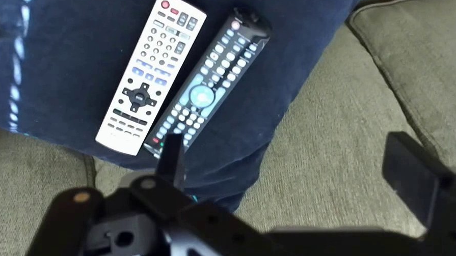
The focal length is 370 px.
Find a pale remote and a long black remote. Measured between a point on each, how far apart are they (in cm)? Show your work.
Pale remote: at (171, 29), depth ~ 37.4 cm
Long black remote: at (241, 39), depth ~ 37.7 cm
Gap across the image ~ 7.1 cm
Depth gap = 37.7 - 37.4 = 0.3 cm
Straight-line distance = sqrt(gap across the image**2 + depth gap**2) = sqrt(7.1**2 + 0.3**2) = 7.1 cm
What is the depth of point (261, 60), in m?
0.426
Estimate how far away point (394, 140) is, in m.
0.152
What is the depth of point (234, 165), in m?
0.500
